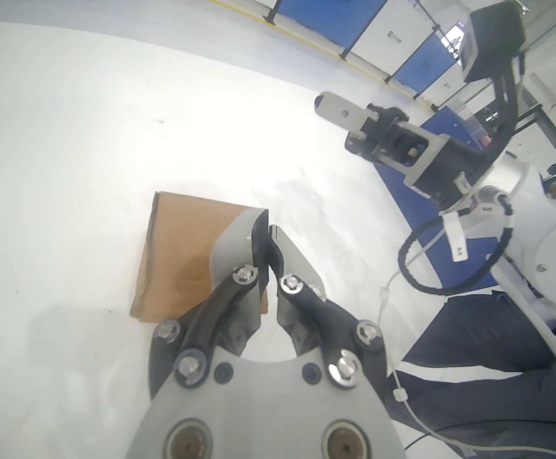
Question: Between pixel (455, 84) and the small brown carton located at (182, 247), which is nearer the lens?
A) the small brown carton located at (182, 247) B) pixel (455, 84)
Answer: A) the small brown carton located at (182, 247)

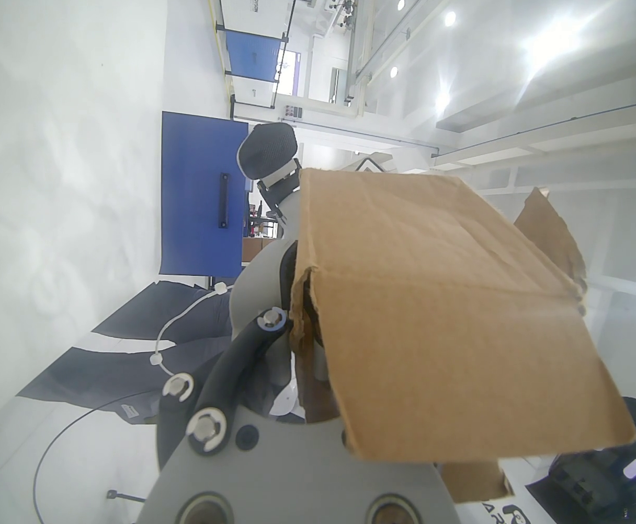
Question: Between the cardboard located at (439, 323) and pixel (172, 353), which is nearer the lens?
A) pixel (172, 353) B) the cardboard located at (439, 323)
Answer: B) the cardboard located at (439, 323)

